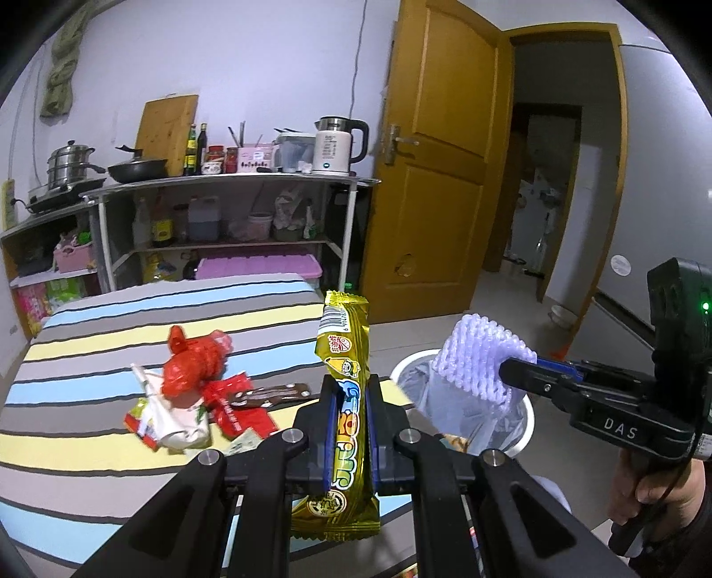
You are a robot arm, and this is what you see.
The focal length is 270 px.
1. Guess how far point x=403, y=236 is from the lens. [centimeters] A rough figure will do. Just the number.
123
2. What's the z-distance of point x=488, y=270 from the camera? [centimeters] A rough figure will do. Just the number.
268
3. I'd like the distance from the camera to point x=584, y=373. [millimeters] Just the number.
144
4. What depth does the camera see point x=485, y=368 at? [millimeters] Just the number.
161
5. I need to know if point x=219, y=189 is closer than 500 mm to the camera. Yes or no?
No.
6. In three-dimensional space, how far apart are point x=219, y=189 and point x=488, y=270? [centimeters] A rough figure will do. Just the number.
262
